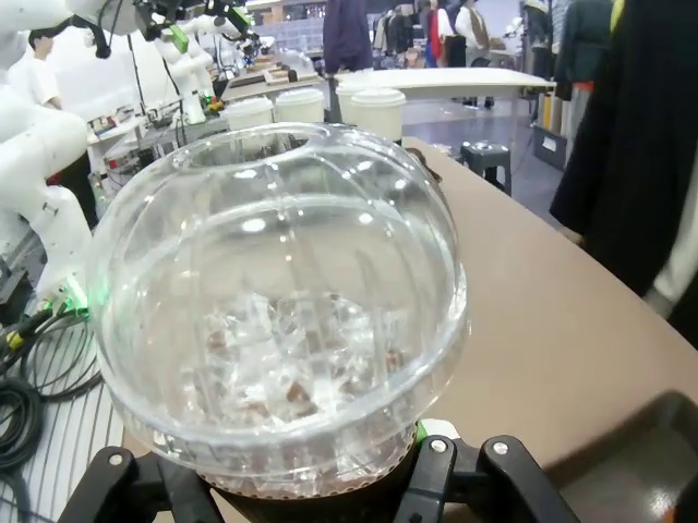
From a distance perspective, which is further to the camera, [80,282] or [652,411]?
[80,282]

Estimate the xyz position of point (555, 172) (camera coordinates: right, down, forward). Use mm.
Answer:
(1735, -828, 2945)

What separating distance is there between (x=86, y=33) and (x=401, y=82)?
2.032 m

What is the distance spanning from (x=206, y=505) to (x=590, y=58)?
9.571ft

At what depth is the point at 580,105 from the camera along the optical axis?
223.8 centimetres

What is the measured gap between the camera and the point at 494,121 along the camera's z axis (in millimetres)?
4314

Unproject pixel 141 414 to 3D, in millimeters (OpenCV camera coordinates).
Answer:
(-45, 31, 73)

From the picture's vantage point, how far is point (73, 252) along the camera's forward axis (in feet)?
2.140

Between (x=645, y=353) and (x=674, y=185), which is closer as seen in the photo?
(x=645, y=353)

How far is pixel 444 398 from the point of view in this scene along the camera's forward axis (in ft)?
1.077

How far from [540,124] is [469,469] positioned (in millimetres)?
3656

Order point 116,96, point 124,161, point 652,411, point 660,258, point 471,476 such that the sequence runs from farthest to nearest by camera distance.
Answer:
1. point 124,161
2. point 116,96
3. point 660,258
4. point 652,411
5. point 471,476

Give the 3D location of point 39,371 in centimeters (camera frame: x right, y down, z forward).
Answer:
(-59.3, 19.2, 57.2)

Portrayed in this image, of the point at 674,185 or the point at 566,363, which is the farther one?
the point at 674,185

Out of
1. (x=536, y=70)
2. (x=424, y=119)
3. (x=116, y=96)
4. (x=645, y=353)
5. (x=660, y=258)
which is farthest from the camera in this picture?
(x=424, y=119)

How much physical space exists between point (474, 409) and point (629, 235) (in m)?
0.367

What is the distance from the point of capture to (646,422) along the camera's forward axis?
0.248 m

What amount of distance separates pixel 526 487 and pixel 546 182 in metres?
3.170

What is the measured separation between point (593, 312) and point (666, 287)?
0.151 metres

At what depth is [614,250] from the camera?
0.498 meters

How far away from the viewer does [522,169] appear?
3015mm

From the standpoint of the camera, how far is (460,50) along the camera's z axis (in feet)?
14.982

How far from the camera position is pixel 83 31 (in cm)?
178.4
